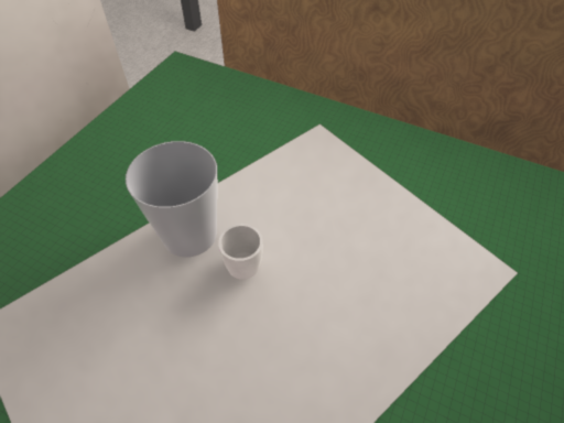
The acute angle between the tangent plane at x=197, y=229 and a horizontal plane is 83 degrees.
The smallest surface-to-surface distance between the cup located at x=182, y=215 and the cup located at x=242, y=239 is 0.019 metres.
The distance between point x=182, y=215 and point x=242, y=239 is 0.092 metres.
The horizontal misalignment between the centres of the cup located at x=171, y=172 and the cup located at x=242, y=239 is 0.083 metres.
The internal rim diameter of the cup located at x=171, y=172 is 0.091 metres.
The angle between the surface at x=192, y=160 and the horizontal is 84 degrees.
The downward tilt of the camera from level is 52 degrees.
